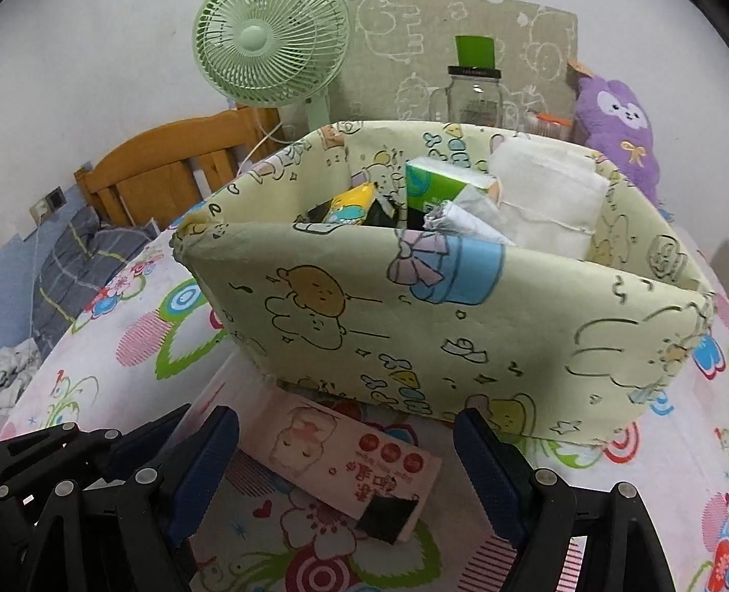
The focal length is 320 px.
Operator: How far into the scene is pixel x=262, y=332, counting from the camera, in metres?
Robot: 0.123
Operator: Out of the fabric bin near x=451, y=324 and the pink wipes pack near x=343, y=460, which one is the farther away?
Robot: pink wipes pack
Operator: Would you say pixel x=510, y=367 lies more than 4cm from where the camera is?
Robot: yes
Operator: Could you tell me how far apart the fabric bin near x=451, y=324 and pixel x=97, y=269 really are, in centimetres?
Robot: 96.0
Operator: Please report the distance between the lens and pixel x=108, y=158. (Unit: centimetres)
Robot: 70.0
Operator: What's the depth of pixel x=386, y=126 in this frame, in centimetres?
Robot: 19.1
